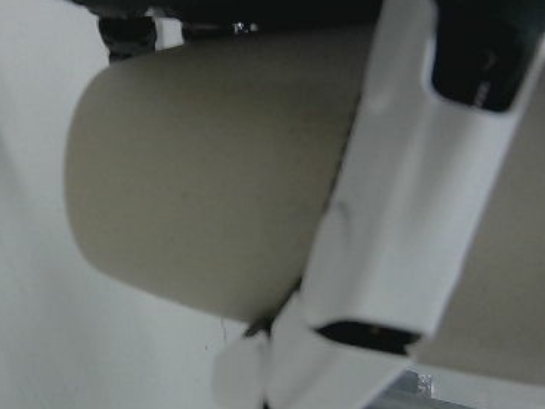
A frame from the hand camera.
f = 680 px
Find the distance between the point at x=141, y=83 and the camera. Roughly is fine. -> 6 in
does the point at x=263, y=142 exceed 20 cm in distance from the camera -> no
